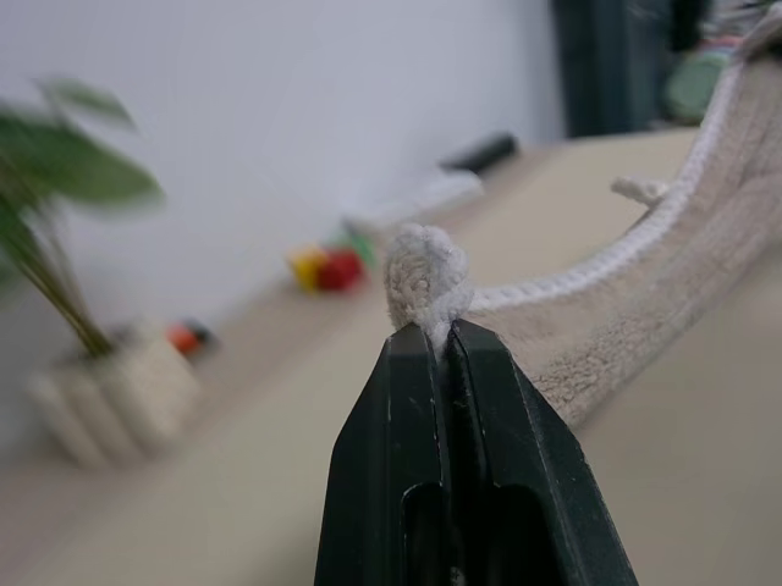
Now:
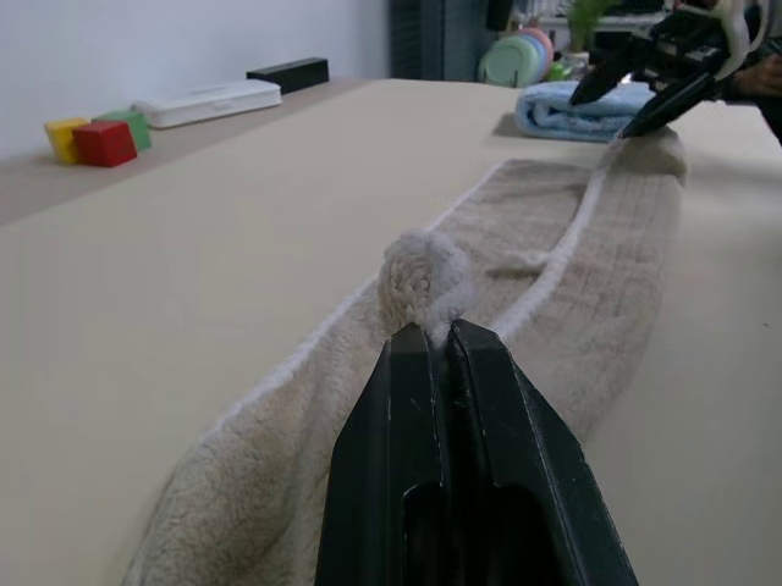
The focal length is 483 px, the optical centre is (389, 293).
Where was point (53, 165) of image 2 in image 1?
[296, 294]
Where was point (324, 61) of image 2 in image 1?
[508, 134]
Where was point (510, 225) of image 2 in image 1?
out of view
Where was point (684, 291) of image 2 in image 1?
out of view
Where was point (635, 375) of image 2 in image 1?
out of view
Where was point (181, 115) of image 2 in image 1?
[391, 222]
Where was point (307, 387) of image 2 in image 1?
out of view
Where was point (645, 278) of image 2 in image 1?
out of view
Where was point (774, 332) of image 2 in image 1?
out of view
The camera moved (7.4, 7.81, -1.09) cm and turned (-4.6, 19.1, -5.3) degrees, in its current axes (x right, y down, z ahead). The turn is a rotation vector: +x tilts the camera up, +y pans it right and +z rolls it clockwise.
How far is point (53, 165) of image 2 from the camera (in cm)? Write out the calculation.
Match in image 1: (296, 294)
Lens distortion: small
With the camera's turn undone = (296, 294) rotated by (4.6, -19.1, 5.3) degrees = (112, 234)
Shift in y = 234 - 165 = 69 px
Pixels from centre = 234 - 293 = -59 px
Depth = (focal length * move down - pixels from centre * move ahead) / shift = (483 * 7.81 - (-59) * (-1.09)) / 69 = (3772.23 - 64.31) / 69 = 3707.92 / 69 = 53.7 cm
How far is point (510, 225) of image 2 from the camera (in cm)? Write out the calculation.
Match in image 1: out of view, so can't triangulate
Depth by eye ≈ 33.9 cm
